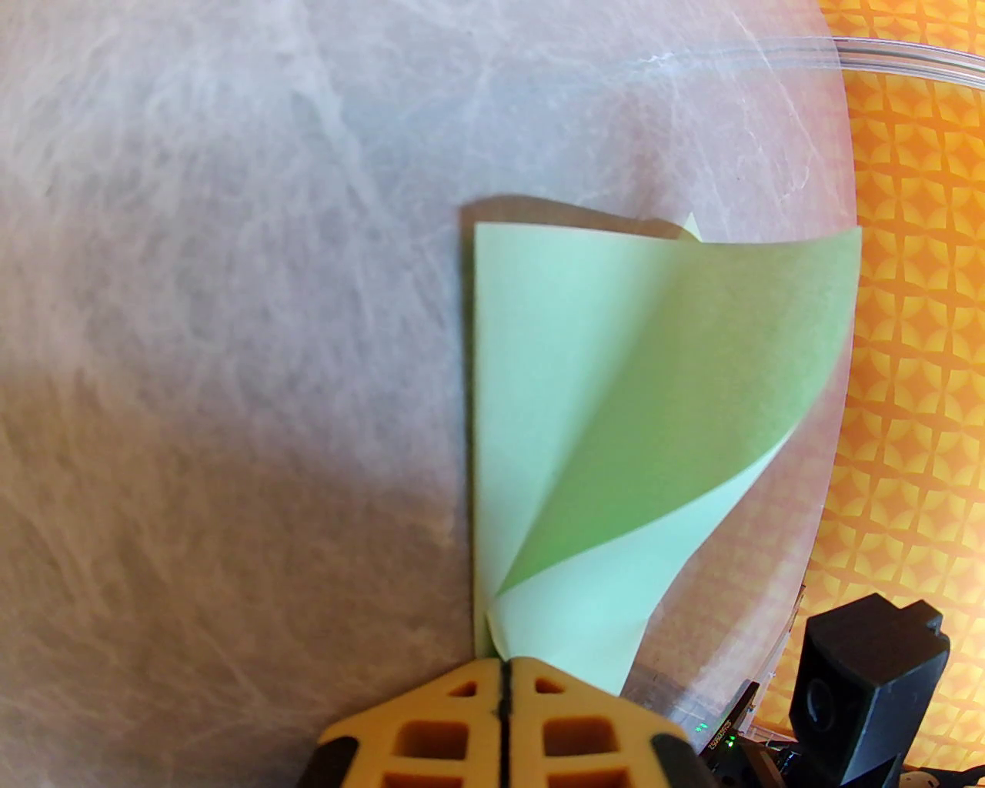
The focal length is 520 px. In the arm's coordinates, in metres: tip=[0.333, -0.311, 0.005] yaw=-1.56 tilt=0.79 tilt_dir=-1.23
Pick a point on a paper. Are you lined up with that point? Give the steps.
Paper: at (616, 399)
Spot straight below the gripper: (459, 650)
Error right in the picture ≈ 0.028 m
Error up in the picture ≈ 0.047 m
Picture right, in the arm's axes = (cos(yaw), sin(yaw)) = (cos(-1.56), sin(-1.56)) = (0.011, -1.000)
Picture up, in the arm's axes = (-sin(yaw), cos(yaw)) = (1.000, 0.011)
Move = error right × picture right + error up × picture up = 0.028 × (0.011, -1.000) + 0.047 × (1.000, 0.011) = (0.047, -0.027) m
Goal = tip + move = (0.333, -0.311) + (0.047, -0.027) = (0.380, -0.338) m
Distance to move = √(0.047² + (-0.027)²) = 0.054 m
Lined up (within 0.02 m)? 0.054 ≥ 0.02, so no
